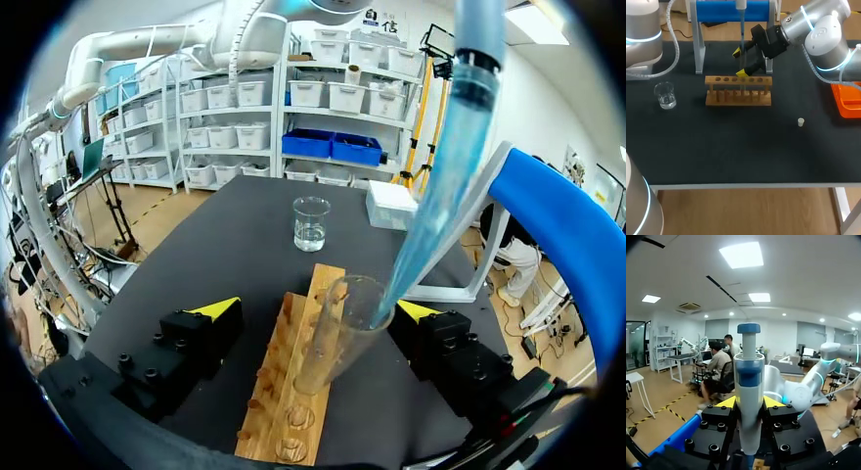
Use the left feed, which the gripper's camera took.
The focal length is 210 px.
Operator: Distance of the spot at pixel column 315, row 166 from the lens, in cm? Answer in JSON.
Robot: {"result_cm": 202.0}
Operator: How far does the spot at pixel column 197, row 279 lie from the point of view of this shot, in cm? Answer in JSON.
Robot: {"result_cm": 29.5}
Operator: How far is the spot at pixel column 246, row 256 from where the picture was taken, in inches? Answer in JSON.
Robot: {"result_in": 13.9}
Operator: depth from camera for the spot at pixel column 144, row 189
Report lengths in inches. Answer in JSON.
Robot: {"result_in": 86.7}
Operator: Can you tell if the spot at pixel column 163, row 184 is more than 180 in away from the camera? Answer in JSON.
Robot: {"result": false}
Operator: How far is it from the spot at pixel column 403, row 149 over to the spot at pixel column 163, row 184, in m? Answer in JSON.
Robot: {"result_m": 2.935}
